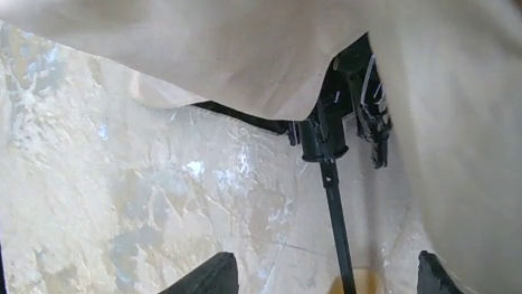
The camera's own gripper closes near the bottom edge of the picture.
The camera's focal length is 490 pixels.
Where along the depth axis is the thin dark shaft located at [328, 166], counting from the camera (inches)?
8.8 inches
